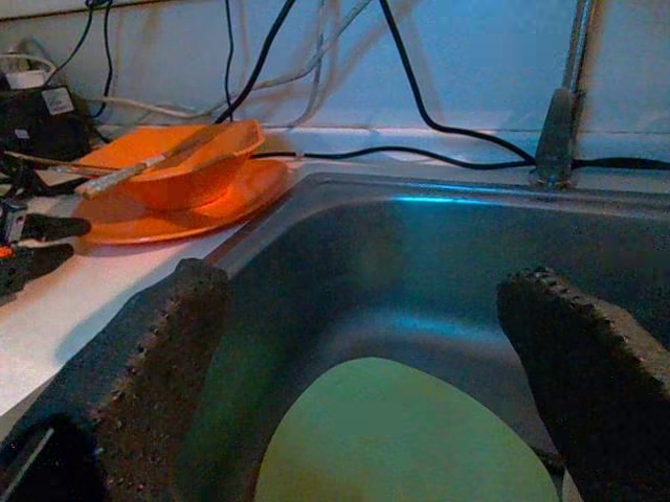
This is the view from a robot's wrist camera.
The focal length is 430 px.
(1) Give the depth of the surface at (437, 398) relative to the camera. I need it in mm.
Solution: around 384 millimetres
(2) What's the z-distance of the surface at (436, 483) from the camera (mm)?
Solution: around 318 millimetres
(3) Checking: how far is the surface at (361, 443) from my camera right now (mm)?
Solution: around 348 millimetres
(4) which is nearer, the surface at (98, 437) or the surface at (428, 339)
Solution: the surface at (98, 437)
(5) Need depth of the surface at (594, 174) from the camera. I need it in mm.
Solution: around 408 millimetres
